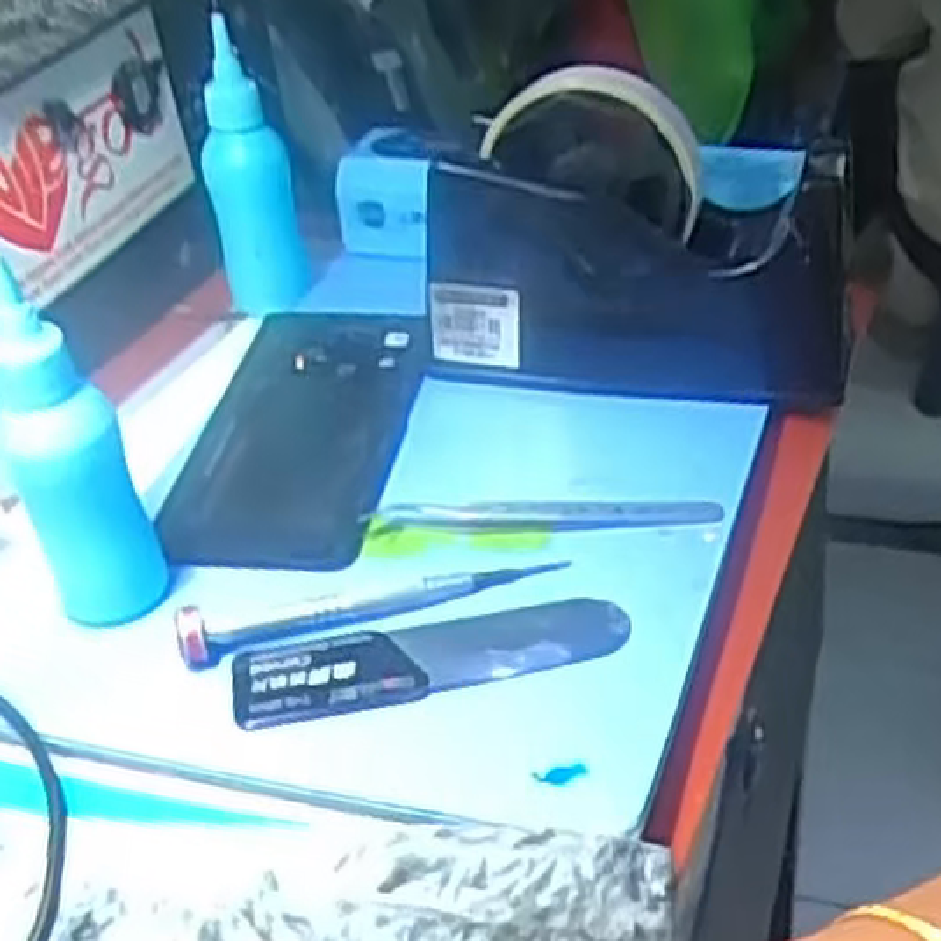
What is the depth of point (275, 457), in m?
0.51
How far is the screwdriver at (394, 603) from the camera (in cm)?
42.3
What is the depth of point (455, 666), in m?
0.40
